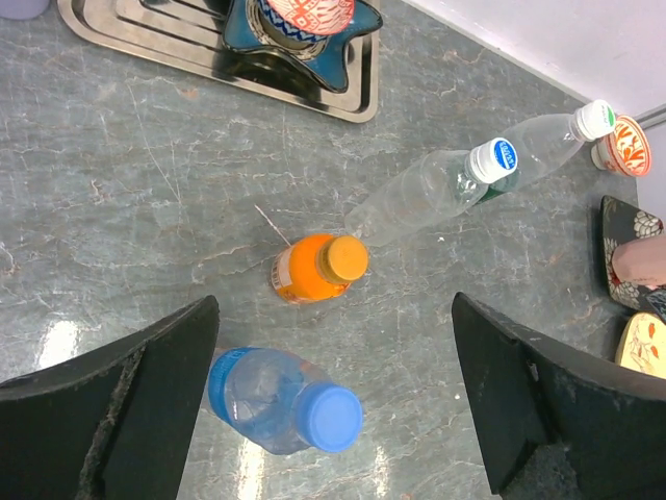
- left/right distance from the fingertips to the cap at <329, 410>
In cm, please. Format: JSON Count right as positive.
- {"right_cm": -0.3}
